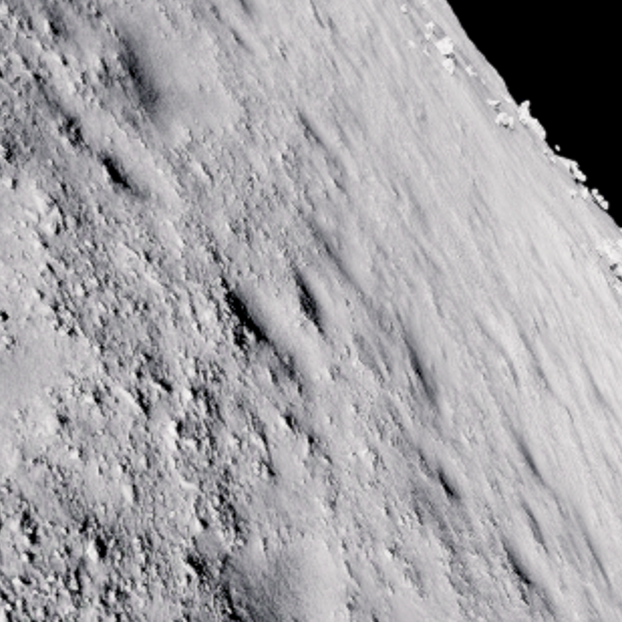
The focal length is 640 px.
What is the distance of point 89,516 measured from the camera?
322 centimetres

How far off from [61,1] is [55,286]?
9.33ft

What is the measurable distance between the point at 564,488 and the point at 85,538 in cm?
788

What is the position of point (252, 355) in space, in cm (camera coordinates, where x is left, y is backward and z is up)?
(39, -491, -31)

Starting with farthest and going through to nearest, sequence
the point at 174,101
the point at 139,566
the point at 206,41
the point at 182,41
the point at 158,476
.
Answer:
the point at 206,41
the point at 182,41
the point at 174,101
the point at 158,476
the point at 139,566

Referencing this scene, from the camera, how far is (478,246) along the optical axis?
12045 mm

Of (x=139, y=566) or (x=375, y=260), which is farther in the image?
(x=375, y=260)

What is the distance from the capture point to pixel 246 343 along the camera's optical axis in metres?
4.93

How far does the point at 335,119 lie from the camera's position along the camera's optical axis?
371 inches

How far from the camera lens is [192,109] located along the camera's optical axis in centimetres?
614

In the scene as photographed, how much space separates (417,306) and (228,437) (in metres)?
4.48

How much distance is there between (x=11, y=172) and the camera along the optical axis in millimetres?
3955

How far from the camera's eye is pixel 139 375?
3.94m

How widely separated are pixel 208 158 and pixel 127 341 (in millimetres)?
2460

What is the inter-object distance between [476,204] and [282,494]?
10.5m

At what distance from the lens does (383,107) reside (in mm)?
11971

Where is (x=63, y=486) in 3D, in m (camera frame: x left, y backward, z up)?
(1.08, -3.19, -0.78)

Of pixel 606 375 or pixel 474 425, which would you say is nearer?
pixel 474 425

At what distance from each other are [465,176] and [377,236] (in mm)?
6660

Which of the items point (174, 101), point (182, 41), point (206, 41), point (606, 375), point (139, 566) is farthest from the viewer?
point (606, 375)

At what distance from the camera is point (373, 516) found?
5081 mm

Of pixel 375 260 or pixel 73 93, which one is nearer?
pixel 73 93

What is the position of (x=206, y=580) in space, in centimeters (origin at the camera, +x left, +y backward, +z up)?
(51, -357, -138)
